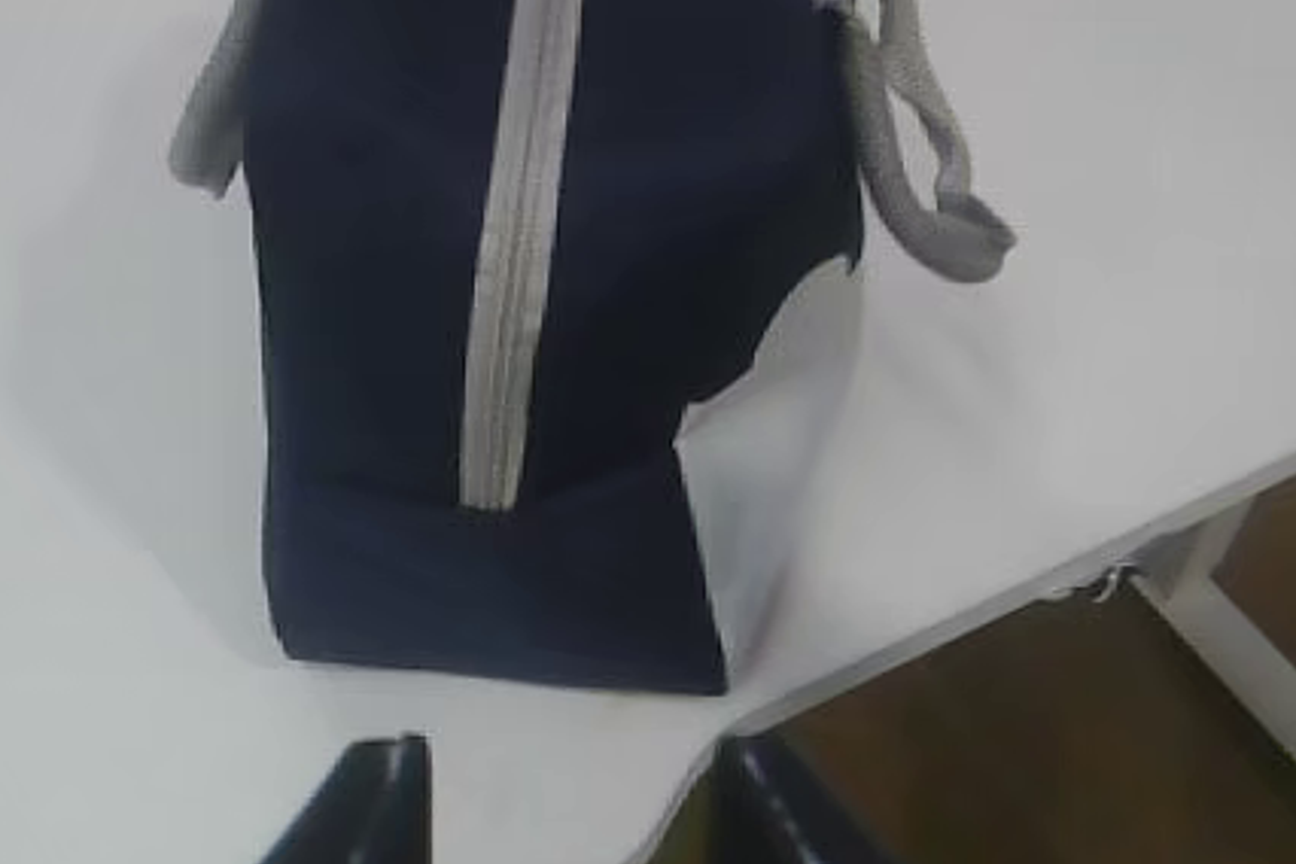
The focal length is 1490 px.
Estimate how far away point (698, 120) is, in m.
0.34
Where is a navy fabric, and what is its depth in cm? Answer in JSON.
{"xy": [707, 168], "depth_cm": 33.5}
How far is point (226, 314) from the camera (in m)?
0.56
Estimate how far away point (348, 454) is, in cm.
37.9
